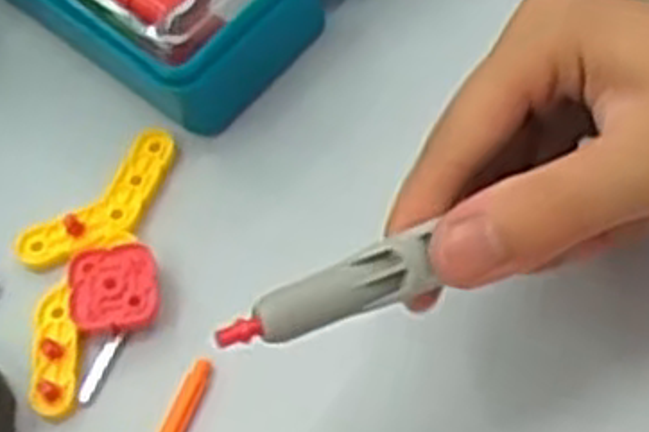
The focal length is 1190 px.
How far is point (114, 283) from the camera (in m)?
0.350
